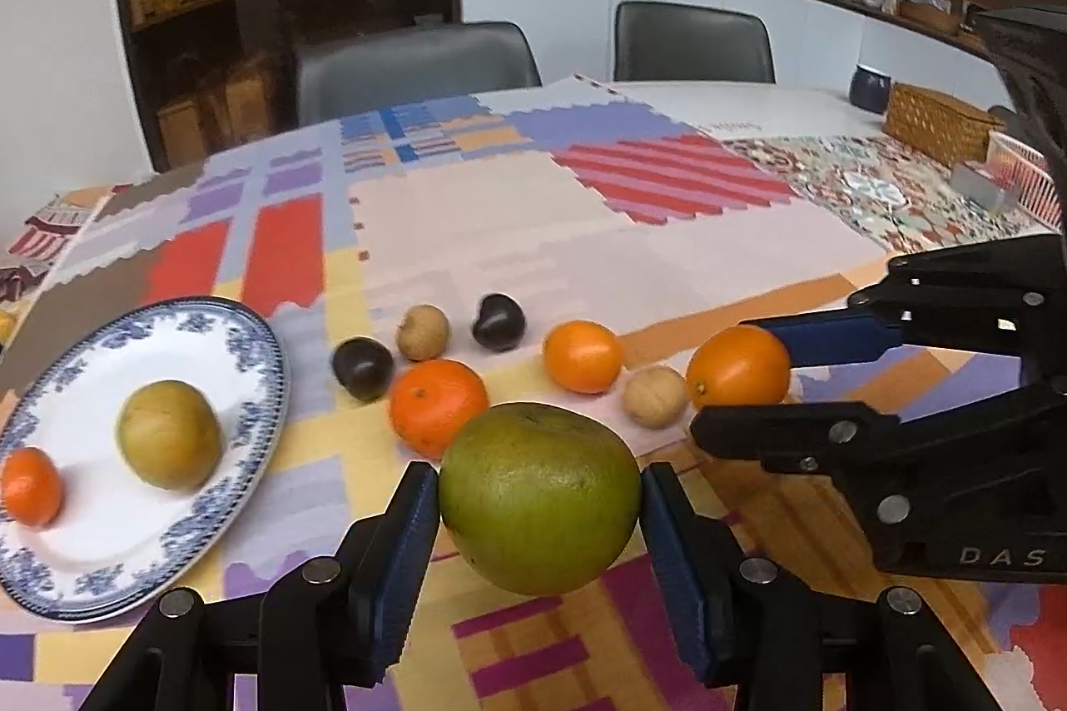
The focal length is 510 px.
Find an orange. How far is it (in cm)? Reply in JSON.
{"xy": [435, 395], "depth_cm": 19.2}
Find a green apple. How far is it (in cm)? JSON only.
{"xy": [537, 485], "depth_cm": 10.5}
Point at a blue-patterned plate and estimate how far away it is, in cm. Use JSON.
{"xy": [121, 539], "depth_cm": 15.9}
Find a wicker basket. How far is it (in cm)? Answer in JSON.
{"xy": [930, 121], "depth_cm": 56.9}
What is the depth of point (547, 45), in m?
1.122
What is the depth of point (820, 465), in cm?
11.4
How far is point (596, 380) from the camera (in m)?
0.222
